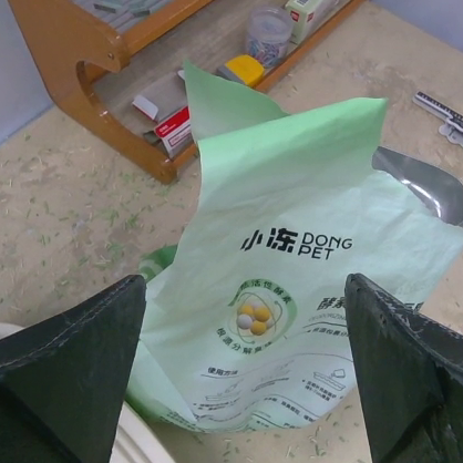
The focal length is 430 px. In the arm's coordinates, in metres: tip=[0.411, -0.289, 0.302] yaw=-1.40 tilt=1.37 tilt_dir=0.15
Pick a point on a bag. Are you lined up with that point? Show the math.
Bag: at (244, 349)
Where the gripper would land if it went straight down: (236, 361)
Gap right in the picture ≈ 0.004 m
Gap up in the picture ≈ 0.005 m
Picture right, in the arm's axes = (cos(yaw), sin(yaw)) = (cos(-1.40), sin(-1.40)) = (0.170, -0.985)
Picture up, in the arm's axes = (-sin(yaw), cos(yaw)) = (0.985, 0.170)
Move = gap right × picture right + gap up × picture up = 0.004 × (0.170, -0.985) + 0.005 × (0.985, 0.170) = (0.006, -0.003) m
New position = tip + move = (0.411, -0.289) + (0.006, -0.003) = (0.417, -0.292) m
Length of the move = √(0.006² + (-0.003)²) = 0.007 m
Lined up (within 0.02 m)? 0.007 < 0.02, so yes
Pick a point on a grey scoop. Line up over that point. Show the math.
Grey scoop: at (438, 188)
Where the gripper would land if it went straight down: (236, 361)
Gap right in the picture ≈ 0.233 m
Gap up in the picture ≈ 0.226 m
Picture right, in the arm's axes = (cos(yaw), sin(yaw)) = (cos(-1.40), sin(-1.40)) = (0.170, -0.985)
Picture up, in the arm's axes = (-sin(yaw), cos(yaw)) = (0.985, 0.170)
Move = gap right × picture right + gap up × picture up = 0.233 × (0.170, -0.985) + 0.226 × (0.985, 0.170) = (0.262, -0.191) m
New position = tip + move = (0.411, -0.289) + (0.262, -0.191) = (0.673, -0.480) m
Length of the move = √(0.262² + (-0.191)²) = 0.324 m
Lined up before moving (within 0.02 m)? 0.324 ≥ 0.02, so no
